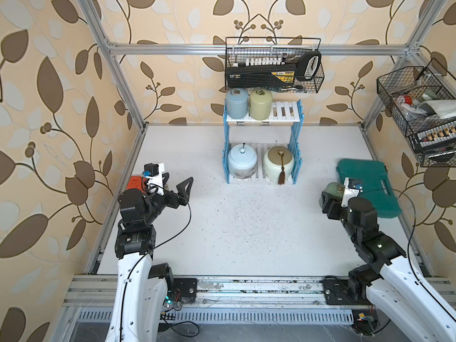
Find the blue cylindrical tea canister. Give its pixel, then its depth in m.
(237, 99), 0.812 m
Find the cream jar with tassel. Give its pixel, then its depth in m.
(278, 160), 0.937 m
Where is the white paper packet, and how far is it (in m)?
(444, 109), 0.651 m
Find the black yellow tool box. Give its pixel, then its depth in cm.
(270, 76), 84.0 cm
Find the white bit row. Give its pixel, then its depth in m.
(266, 61), 0.844 m
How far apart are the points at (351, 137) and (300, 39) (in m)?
0.562
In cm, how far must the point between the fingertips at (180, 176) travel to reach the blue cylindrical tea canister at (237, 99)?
32.4
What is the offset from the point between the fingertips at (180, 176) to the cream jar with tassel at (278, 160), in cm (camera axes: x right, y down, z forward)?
34.6, -4.3, 17.3
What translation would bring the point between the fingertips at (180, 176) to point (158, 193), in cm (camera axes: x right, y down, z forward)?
-3.8, 3.7, -9.7
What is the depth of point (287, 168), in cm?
93.7
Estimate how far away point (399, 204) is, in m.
1.004
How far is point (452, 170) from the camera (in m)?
0.773
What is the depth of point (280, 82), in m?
0.869
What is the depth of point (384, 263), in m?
0.544
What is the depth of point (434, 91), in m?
0.785
